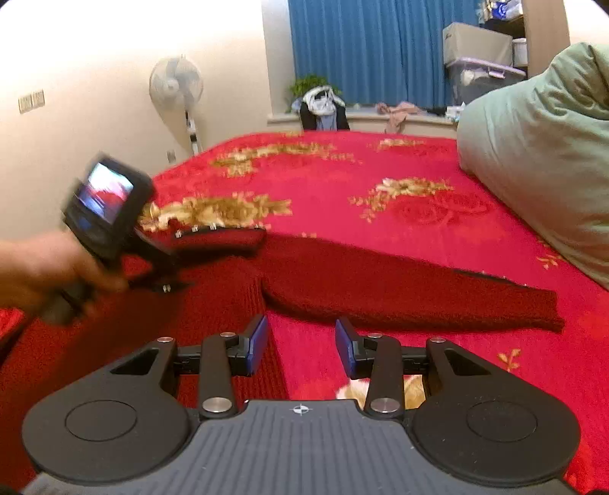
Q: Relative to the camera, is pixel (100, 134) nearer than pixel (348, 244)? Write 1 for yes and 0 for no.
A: 0
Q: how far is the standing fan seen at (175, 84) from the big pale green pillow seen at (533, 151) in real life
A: approx. 2030 mm
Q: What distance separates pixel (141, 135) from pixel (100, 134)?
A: approx. 373 mm
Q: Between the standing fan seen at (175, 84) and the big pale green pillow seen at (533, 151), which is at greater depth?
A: the standing fan
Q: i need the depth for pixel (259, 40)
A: approx. 1594 mm
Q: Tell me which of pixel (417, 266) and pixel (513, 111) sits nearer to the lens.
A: pixel (417, 266)
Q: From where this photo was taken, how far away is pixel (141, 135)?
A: approx. 1685 mm
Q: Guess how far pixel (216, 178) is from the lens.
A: approx. 850 mm
